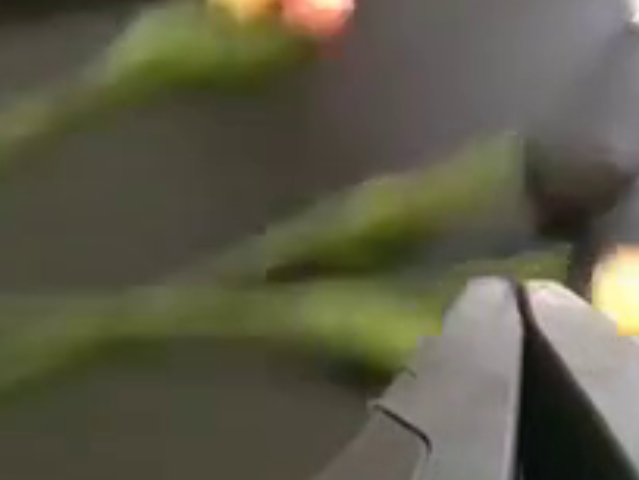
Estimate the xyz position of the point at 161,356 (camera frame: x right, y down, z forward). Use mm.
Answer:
(-53, 39, 364)

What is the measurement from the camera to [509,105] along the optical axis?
1.671 ft

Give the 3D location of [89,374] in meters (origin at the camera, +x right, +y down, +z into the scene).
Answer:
(-0.077, 0.045, 0.361)

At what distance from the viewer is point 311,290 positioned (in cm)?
38.7

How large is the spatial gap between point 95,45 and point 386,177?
27.9 cm

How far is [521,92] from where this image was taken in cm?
51.9

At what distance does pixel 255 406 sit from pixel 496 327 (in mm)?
253

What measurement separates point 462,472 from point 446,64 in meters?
0.516

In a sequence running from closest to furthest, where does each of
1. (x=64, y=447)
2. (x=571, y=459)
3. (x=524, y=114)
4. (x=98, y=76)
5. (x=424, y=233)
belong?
(x=571, y=459) → (x=64, y=447) → (x=424, y=233) → (x=524, y=114) → (x=98, y=76)

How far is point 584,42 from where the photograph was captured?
0.570m

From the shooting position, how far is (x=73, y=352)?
0.373m

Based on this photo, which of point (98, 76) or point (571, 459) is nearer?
point (571, 459)

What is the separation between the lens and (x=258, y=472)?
31.0 cm

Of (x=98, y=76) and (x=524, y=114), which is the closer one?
(x=524, y=114)

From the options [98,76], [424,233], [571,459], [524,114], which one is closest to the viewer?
[571,459]

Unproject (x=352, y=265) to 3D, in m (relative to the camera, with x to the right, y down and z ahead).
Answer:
(0.014, 0.009, 0.398)

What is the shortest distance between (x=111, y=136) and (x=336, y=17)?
0.172m

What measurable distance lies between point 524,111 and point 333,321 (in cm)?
19.2

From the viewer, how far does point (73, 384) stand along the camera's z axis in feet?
1.178

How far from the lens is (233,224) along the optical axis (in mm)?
439

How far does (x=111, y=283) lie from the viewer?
16.10 inches

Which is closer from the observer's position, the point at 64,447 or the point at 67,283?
the point at 64,447

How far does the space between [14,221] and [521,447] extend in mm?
415
